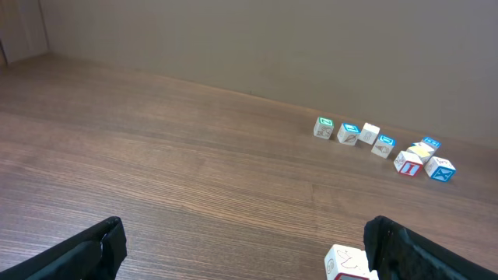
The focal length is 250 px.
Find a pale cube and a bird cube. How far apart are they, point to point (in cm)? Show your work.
Pale cube: pixel (348, 134), depth: about 48.9 cm
Bird cube: pixel (440, 168), depth: about 44.2 cm
Difference in the image plane: about 15.8 cm
Depth difference = 48.9 - 44.2 = 4.7 cm
Distance = sqrt(difference in the image plane^2 + depth difference^2) = sqrt(15.8^2 + 4.7^2) = 16.5 cm
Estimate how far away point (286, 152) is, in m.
0.436
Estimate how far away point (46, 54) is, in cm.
59.0
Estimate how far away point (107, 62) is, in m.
0.618
